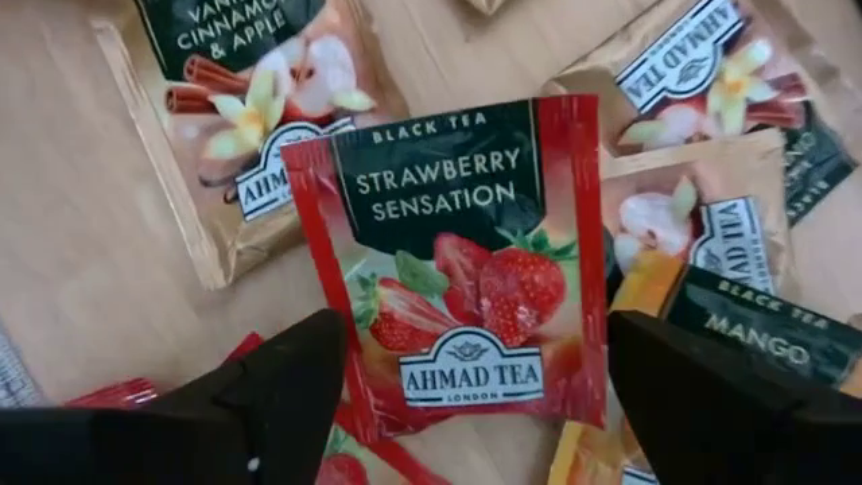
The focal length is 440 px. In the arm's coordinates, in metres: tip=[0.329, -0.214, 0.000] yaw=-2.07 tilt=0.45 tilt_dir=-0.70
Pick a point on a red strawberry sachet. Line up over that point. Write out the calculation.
Red strawberry sachet: at (458, 270)
Where the gripper would land: (474, 319)
Gap right in the image ≈ -0.007 m
Gap up in the image ≈ 0.012 m
Image right, in the arm's axes = (cos(yaw), sin(yaw)) = (cos(-2.07), sin(-2.07)) = (-0.479, -0.878)
Image up, in the arm's axes = (-sin(yaw), cos(yaw)) = (0.878, -0.479)
Move = gap right × image right + gap up × image up = -0.007 × (-0.479, -0.878) + 0.012 × (0.878, -0.479) = (0.014, 0.000) m
Target = tip + move = (0.329, -0.214) + (0.014, 0.000) = (0.343, -0.214) m
Distance to move = √(0.014² + 0.000²) = 0.014 m
Lined up to begin with (within 0.02 m)? 0.014 < 0.02, so yes
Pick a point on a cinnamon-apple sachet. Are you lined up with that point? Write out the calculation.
Cinnamon-apple sachet: at (243, 109)
Where the gripper would land: (474, 319)
Gap right in the image ≈ -0.057 m
Gap up in the image ≈ 0.051 m
Image right, in the arm's axes = (cos(yaw), sin(yaw)) = (cos(-2.07), sin(-2.07)) = (-0.479, -0.878)
Image up, in the arm's axes = (-sin(yaw), cos(yaw)) = (0.878, -0.479)
Move = gap right × image right + gap up × image up = -0.057 × (-0.479, -0.878) + 0.051 × (0.878, -0.479) = (0.072, 0.026) m
Target = tip + move = (0.329, -0.214) + (0.072, 0.026) = (0.401, -0.188) m
Distance to move = √(0.072² + 0.026²) = 0.077 m
Lined up (within 0.02 m)? 0.077 ≥ 0.02, so no
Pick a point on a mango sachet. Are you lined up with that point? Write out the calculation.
Mango sachet: at (754, 330)
Where the gripper would land: (474, 319)
Gap right in the image ≈ 0.072 m
Gap up in the image ≈ -0.003 m
Image right, in the arm's axes = (cos(yaw), sin(yaw)) = (cos(-2.07), sin(-2.07)) = (-0.479, -0.878)
Image up, in the arm's axes = (-sin(yaw), cos(yaw)) = (0.878, -0.479)
Move = gap right × image right + gap up × image up = 0.072 × (-0.479, -0.878) + (-0.003) × (0.878, -0.479) = (-0.037, -0.062) m
Target = tip + move = (0.329, -0.214) + (-0.037, -0.062) = (0.292, -0.276) m
Distance to move = √((-0.037)² + (-0.062)²) = 0.072 m
Lined up (within 0.02 m)? 0.072 ≥ 0.02, so no
